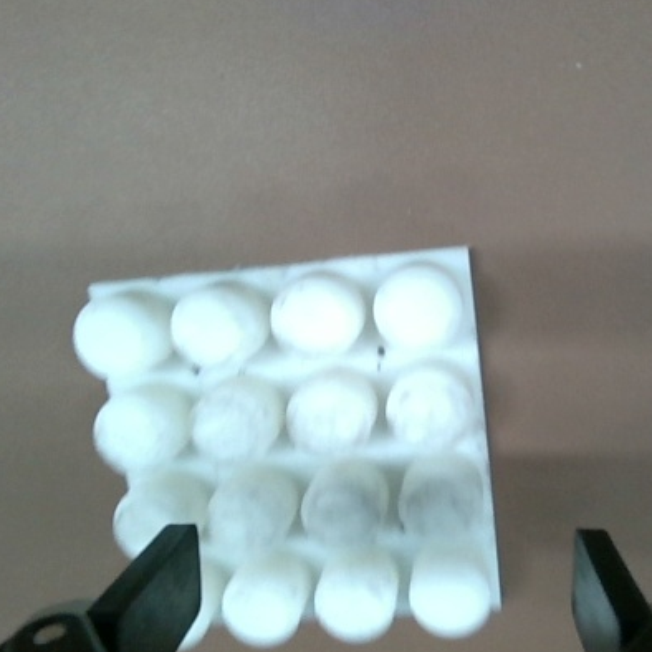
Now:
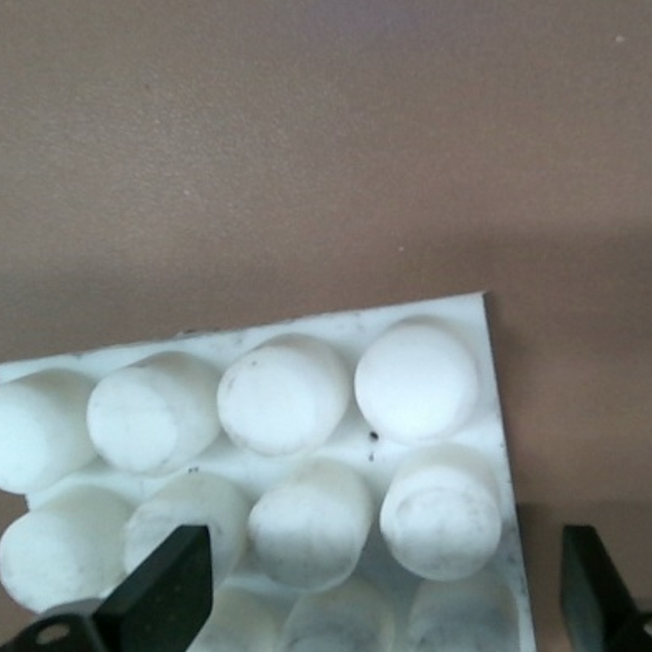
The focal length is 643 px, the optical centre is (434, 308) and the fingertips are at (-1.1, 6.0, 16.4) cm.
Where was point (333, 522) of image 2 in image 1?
[351, 409]
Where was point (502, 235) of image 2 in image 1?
[484, 205]
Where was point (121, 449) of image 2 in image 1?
[196, 347]
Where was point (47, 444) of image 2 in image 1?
[141, 342]
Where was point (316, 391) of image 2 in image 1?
[344, 311]
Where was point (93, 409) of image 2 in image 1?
[176, 317]
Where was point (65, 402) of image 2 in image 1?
[153, 313]
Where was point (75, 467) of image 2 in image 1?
[157, 362]
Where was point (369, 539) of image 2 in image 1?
[375, 424]
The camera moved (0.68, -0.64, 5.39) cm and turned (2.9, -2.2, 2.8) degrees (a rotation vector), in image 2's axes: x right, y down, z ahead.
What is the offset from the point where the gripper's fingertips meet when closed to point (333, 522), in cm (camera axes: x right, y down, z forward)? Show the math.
Same point in image 1: (351, 409)
Lens distortion: small
With the camera's turn undone = (351, 409) rotated by (-2.9, 2.2, -2.8) degrees = (381, 446)
Shift in y = 446 - 522 = -76 px
Pixels from centre = 446 - 308 = 138 px
Depth = (focal length * move down - pixels from centre * move ahead) / shift = (643 * (-0.64) - 138 * 5.39) / (-76) = (-411.52 - 743.82) / (-76) = -1155.34 / (-76) = 15.2 cm
Right of the camera = (x - centre x) * depth / focal length = (333 - 434) * 15.2 / 643 = -2.4 cm
Down from the camera = (y - centre y) * depth / focal length = (522 - 308) * 15.2 / 643 = 5.1 cm
Offset = (right, down, depth) - fingertips = (-2.4, 5.1, 15.2) - (-1.1, 6.0, 16.4) = (-1.3, -0.9, -1.2) cm
If I closed now, would that point be between the fingertips? maybe
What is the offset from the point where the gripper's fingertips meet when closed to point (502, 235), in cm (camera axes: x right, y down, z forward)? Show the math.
Same point in image 1: (484, 205)
Lens distortion: small
With the camera's turn undone = (484, 205) rotated by (-2.9, 2.2, -2.8) degrees = (504, 235)
Shift in x = 504 - 502 = 2 px, too small to triangulate
Estimated depth ~ 15.1 cm
Right of the camera = (x - centre x) * depth / focal length = (502 - 434) * 15.1 / 643 = 1.6 cm
Down from the camera = (y - centre y) * depth / focal length = (235 - 308) * 15.1 / 643 = -1.7 cm
Offset = (right, down, depth) - fingertips = (1.6, -1.7, 15.1) - (-1.1, 6.0, 16.4) = (2.7, -7.7, -1.3) cm
If I closed now, would that point be between the fingertips? no
